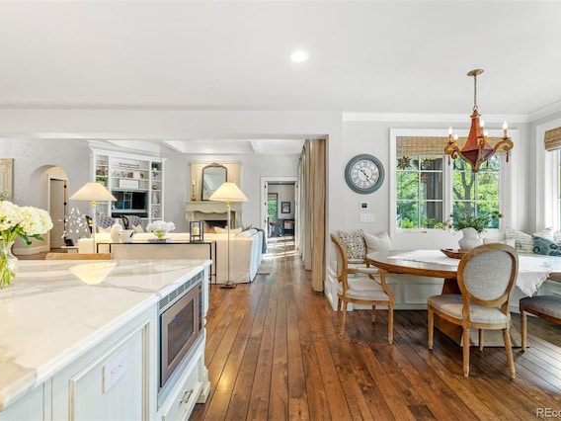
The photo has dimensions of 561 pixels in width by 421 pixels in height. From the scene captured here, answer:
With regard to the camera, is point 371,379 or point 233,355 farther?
point 233,355

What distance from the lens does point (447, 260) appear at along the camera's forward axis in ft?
8.98

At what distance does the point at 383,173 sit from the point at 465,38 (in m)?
2.14

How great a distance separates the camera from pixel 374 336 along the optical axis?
290 cm

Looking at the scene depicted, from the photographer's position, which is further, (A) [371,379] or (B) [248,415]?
(A) [371,379]

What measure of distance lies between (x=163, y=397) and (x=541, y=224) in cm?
497

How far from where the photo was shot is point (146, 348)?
1250 millimetres

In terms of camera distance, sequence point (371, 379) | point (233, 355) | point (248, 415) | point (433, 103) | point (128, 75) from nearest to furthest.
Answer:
point (248, 415) < point (371, 379) < point (233, 355) < point (128, 75) < point (433, 103)

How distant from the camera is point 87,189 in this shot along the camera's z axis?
469cm

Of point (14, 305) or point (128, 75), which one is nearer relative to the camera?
point (14, 305)

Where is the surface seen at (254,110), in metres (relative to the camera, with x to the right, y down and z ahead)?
(-0.35, -1.36, 4.11)

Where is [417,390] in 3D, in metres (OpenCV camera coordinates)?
(0.92, 1.22, 2.03)

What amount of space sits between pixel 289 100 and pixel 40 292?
3.20 metres

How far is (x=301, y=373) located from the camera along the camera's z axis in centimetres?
226

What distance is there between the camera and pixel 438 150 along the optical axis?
14.2ft

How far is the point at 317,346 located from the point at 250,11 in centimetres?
270

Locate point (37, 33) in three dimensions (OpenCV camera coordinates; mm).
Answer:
(-1886, -1374, 2369)

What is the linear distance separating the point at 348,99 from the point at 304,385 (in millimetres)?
3123

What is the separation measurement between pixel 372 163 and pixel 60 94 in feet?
13.3

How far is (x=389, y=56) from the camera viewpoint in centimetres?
268

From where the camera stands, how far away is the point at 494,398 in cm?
194

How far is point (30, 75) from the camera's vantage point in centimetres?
309

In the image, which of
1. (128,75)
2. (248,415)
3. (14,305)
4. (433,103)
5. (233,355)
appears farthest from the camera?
(433,103)
